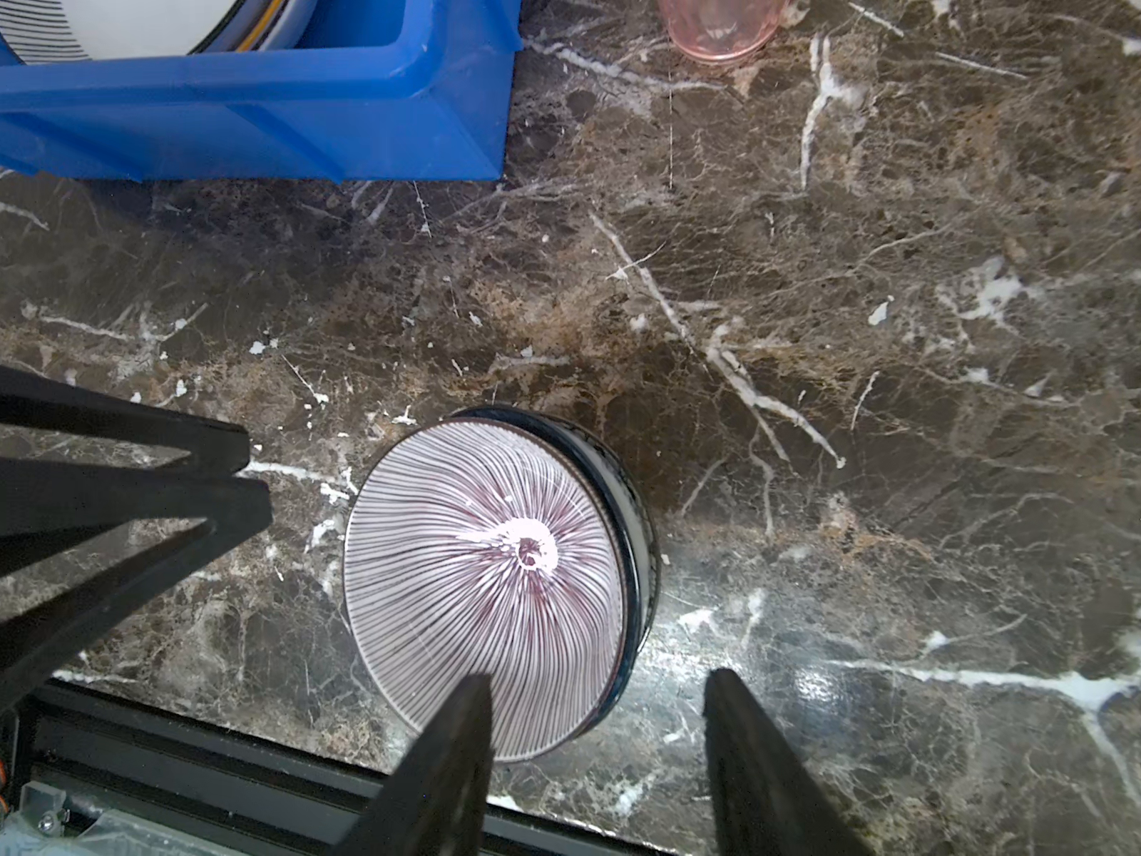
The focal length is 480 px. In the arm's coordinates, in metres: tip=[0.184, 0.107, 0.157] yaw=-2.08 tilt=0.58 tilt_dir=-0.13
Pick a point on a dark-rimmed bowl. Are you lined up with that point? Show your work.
Dark-rimmed bowl: pixel (630, 512)
Where the gripper would land: (638, 608)
Gap right in the picture ~ -0.003 m
Gap up in the picture ~ 0.027 m
Picture right, in the arm's axes = (cos(yaw), sin(yaw)) = (cos(-2.08), sin(-2.08)) = (-0.487, -0.873)
Picture up, in the arm's axes = (-sin(yaw), cos(yaw)) = (0.873, -0.487)
Move = gap right * picture right + gap up * picture up = -0.003 * (-0.487, -0.873) + 0.027 * (0.873, -0.487) = (0.025, -0.011) m
New position = tip + move = (0.184, 0.107) + (0.025, -0.011) = (0.209, 0.096) m
Length of the move = sqrt(0.025**2 + (-0.011)**2) = 0.027 m
Lined up (within 0.02 m)? 0.027 >= 0.02, so no
